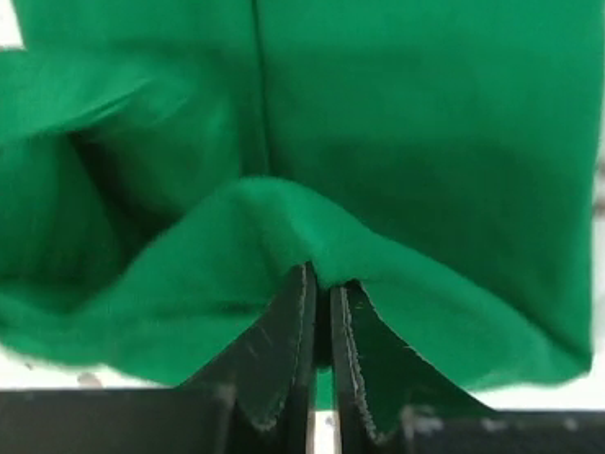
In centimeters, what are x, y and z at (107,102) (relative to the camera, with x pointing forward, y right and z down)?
(18.9, -5.7, -3.7)

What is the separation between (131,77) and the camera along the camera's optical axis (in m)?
0.196

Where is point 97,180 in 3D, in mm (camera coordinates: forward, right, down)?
(222, -70, -16)

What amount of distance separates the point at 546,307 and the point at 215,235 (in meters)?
0.108

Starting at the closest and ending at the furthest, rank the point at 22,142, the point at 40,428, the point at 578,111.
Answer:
the point at 40,428 < the point at 578,111 < the point at 22,142

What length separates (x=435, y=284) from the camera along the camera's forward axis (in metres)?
0.180

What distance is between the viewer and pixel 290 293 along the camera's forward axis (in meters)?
0.124

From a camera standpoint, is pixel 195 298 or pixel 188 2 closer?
pixel 195 298

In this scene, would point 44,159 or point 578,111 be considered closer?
point 578,111

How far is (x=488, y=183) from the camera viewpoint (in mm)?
194

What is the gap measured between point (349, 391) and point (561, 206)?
0.132m

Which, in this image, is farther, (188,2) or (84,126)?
(188,2)

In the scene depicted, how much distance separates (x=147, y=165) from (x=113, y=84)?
0.112 feet

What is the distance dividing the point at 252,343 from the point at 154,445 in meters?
0.065

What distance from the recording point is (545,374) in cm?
20.3

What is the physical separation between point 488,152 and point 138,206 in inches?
4.68

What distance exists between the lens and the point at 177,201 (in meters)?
0.220

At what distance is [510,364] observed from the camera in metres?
0.194

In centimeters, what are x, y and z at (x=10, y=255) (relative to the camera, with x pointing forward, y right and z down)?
(20.2, -9.0, 0.9)

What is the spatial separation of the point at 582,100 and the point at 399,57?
0.054 m

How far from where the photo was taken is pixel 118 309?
186 mm

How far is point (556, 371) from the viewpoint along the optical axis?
203 millimetres

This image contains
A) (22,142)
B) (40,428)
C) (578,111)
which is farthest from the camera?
(22,142)
